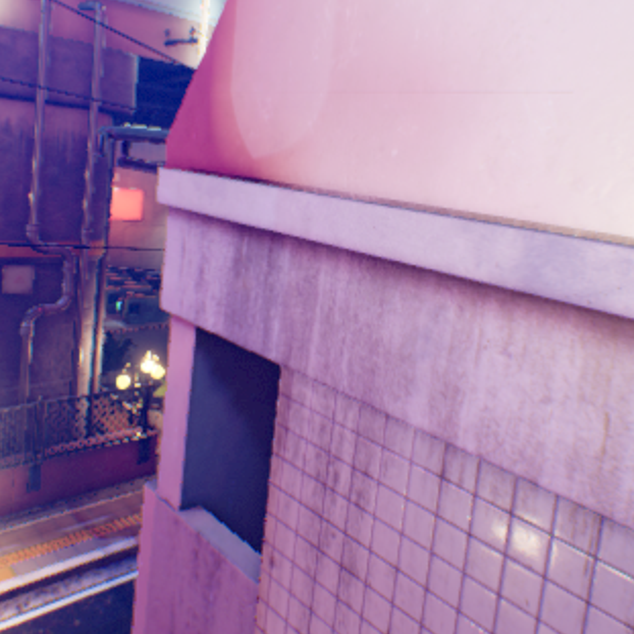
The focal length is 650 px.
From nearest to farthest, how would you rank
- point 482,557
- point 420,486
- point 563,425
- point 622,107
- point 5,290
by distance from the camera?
point 622,107
point 563,425
point 482,557
point 420,486
point 5,290

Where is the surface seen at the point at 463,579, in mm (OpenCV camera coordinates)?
(501, 869, 2322)

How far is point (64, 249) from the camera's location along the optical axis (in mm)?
13805

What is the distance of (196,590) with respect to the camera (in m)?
3.71

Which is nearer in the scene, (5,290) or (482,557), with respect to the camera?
(482,557)

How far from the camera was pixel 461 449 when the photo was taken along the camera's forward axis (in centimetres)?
225

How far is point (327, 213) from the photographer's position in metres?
2.52

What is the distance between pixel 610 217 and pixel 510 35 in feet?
2.19

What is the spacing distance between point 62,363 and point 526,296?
1429 cm

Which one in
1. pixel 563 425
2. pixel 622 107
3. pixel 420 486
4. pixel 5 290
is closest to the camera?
pixel 622 107

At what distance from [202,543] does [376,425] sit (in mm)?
1551

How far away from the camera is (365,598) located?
2.69 metres

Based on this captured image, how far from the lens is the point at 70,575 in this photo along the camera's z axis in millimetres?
12165

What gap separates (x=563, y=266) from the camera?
1.82 m

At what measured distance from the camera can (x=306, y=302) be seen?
277cm

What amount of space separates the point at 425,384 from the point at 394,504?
0.50 m

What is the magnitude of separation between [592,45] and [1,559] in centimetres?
1299

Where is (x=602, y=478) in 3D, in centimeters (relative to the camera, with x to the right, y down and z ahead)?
(81, 44, 189)

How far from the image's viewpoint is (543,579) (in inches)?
82.5

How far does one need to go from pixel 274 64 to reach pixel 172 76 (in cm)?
1661

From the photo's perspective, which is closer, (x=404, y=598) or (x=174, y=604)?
(x=404, y=598)

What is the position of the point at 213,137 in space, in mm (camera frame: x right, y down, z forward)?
(-522, -918, 3223)
